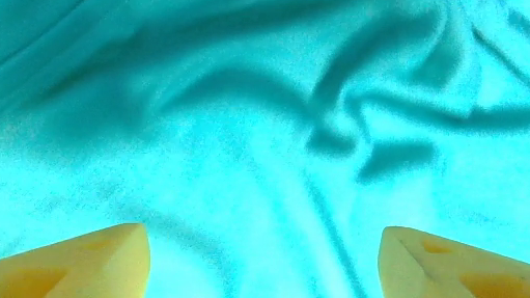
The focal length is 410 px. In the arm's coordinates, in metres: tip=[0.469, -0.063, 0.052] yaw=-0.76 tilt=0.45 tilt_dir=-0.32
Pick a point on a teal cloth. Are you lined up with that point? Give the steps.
Teal cloth: at (250, 68)
Spot straight below the gripper: (214, 174)
Gap right in the picture ~ 0.012 m
Gap up in the picture ~ 0.034 m
Picture right, in the arm's axes = (cos(yaw), sin(yaw)) = (cos(-0.76), sin(-0.76)) = (0.725, -0.689)
Picture up, in the arm's axes = (-sin(yaw), cos(yaw)) = (0.689, 0.725)
Move = gap right * picture right + gap up * picture up = 0.012 * (0.725, -0.689) + 0.034 * (0.689, 0.725) = (0.032, 0.016) m
Target = tip + move = (0.469, -0.063) + (0.032, 0.016) = (0.501, -0.047) m
Distance to move = sqrt(0.032**2 + 0.016**2) = 0.036 m
Lined up (within 0.02 m)? 0.036 >= 0.02, so no
